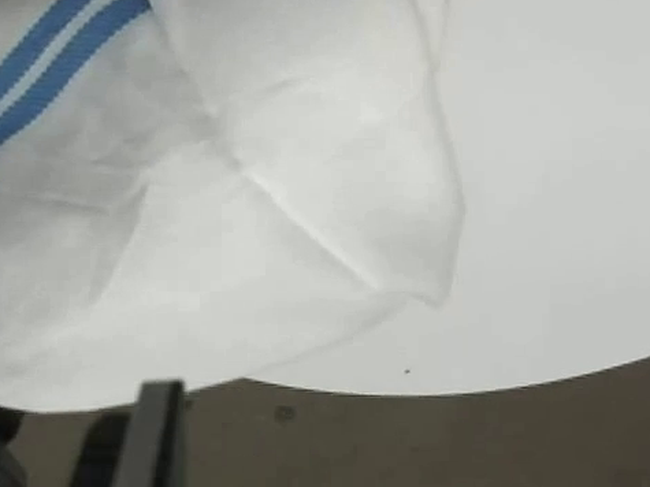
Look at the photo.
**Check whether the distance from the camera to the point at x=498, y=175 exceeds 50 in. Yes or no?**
no

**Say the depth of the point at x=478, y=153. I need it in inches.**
Roughly 24.0 in from the viewpoint.

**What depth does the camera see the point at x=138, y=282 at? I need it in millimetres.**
I'd say 295 mm.

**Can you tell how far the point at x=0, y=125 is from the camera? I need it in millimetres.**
Close to 308 mm.

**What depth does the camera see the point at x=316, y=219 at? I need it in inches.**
Depth: 11.6 in.

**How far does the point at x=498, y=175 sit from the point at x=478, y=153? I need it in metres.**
Roughly 0.022 m.

